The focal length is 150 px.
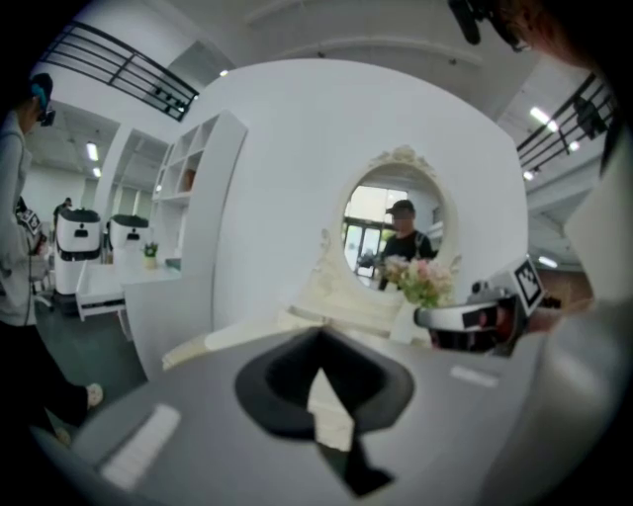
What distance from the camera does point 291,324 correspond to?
1.586 ft

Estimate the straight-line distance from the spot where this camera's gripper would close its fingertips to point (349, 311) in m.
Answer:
0.52

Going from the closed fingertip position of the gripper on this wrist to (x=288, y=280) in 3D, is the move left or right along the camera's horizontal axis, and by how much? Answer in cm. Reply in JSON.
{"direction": "left", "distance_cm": 15.4}

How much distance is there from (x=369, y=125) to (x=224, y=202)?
1.00 m

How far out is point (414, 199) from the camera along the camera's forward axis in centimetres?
56.3

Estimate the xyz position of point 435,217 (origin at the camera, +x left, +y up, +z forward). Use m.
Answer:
(-0.505, 0.151, 0.530)

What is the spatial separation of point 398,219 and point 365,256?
0.701ft

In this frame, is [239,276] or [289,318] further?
[239,276]

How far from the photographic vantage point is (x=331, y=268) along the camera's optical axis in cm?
64.1

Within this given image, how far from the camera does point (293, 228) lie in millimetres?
737

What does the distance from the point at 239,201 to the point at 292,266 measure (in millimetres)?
558

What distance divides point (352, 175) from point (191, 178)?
1023 mm

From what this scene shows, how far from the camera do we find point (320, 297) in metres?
0.65

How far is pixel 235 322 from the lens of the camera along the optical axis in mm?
858

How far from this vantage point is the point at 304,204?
0.72 metres

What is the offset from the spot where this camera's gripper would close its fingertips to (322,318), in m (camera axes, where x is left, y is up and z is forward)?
(-0.013, -0.191, 0.419)

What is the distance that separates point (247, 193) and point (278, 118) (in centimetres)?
57.7

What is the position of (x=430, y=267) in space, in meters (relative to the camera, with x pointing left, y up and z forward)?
(-0.327, -0.041, 0.369)

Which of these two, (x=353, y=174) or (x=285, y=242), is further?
(x=285, y=242)

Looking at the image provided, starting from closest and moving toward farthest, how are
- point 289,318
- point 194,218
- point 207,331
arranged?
point 289,318, point 194,218, point 207,331

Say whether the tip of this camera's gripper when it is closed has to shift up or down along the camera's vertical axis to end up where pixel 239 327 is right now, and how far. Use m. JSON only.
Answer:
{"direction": "down", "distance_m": 0.209}

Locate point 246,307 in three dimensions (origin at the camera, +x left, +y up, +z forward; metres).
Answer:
(0.427, -0.333, 0.828)

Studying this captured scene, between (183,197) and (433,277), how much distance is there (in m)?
1.28

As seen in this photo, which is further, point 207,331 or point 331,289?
point 207,331

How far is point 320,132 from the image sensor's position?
0.69m

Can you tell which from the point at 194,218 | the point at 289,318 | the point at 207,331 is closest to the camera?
the point at 289,318

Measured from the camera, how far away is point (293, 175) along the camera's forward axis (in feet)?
2.43
